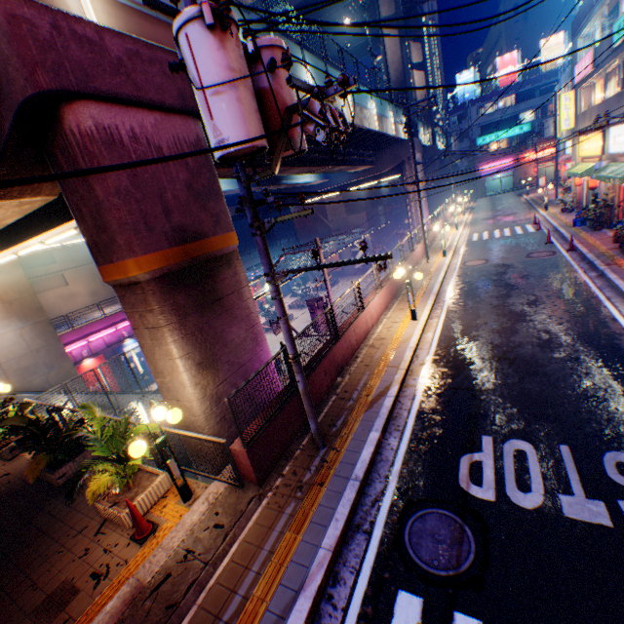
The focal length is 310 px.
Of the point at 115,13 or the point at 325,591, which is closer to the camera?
the point at 325,591

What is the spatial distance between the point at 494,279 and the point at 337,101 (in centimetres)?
1257

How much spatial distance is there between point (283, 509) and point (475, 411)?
4.85 meters

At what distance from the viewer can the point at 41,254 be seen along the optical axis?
3972 centimetres

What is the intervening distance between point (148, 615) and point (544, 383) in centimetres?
915

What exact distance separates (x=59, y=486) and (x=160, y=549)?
4.51 meters

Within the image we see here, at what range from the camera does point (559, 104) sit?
23.0m

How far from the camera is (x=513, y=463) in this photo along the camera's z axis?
5.89 meters

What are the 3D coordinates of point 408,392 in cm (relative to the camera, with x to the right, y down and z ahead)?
(267, 224, 868)

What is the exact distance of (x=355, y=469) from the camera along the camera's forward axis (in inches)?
252

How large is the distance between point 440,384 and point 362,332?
3.78m

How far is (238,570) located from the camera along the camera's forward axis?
5.08m

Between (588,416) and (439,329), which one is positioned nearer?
(588,416)

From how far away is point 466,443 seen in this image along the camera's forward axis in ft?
21.7

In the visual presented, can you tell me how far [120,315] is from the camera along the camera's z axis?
26.6 meters

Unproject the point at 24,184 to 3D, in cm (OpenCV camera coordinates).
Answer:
(-158, -70, 171)

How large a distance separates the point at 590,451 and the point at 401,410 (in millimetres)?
3637

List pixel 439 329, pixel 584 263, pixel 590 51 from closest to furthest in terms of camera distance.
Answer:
pixel 439 329, pixel 584 263, pixel 590 51

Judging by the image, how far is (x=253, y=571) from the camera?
5008mm

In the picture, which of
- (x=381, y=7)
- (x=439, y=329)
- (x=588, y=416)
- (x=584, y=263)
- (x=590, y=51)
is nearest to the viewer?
(x=588, y=416)

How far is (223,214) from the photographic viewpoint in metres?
8.25

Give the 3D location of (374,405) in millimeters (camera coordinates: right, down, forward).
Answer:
(1653, 2448, 8203)

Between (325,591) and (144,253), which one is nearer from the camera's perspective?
(325,591)
